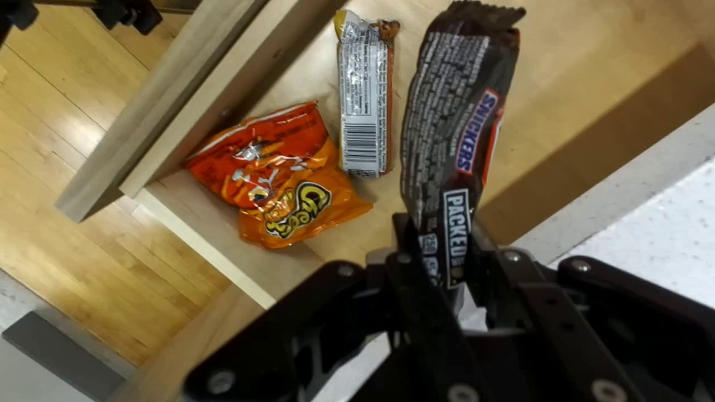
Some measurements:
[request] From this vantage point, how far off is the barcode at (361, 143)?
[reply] 31.9 cm
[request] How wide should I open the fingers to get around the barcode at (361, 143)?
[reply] 2.6 cm
